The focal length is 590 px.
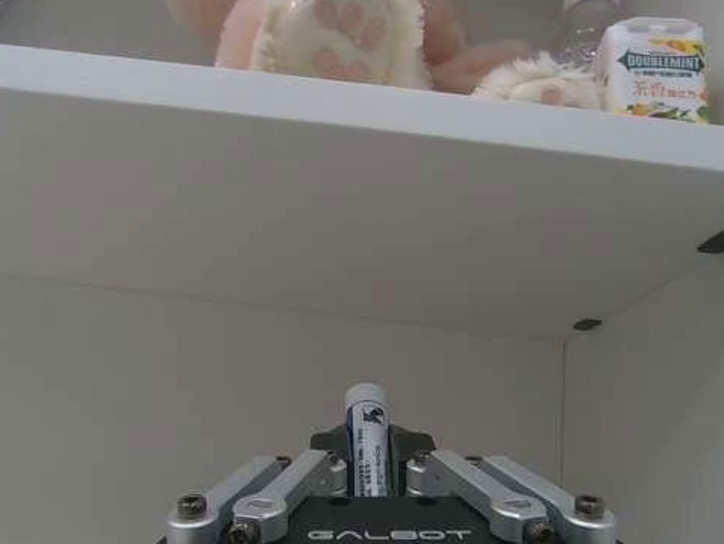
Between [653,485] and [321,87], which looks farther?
[653,485]

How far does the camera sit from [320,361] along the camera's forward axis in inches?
15.91

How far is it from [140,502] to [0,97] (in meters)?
0.267

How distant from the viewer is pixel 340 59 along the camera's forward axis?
218mm

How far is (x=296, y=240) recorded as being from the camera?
0.969 feet

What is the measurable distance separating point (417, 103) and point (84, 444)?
319 millimetres

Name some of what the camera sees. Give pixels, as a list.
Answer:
- pen [365,435]

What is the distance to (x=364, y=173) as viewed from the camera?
227 millimetres

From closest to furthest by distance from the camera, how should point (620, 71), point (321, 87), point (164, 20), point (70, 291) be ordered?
point (321, 87), point (620, 71), point (70, 291), point (164, 20)

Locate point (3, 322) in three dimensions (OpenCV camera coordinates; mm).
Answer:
(-251, 35, 403)

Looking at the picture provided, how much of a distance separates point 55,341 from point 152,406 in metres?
0.084

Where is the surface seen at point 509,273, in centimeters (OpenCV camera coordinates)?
(7.5, 0.1, 30.4)

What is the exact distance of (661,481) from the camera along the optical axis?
0.893 feet

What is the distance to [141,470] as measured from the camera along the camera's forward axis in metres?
0.375

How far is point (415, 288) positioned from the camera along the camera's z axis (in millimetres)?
343

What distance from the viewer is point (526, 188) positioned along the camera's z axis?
224mm

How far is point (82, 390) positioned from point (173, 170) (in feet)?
0.734

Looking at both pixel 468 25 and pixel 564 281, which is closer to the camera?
pixel 564 281
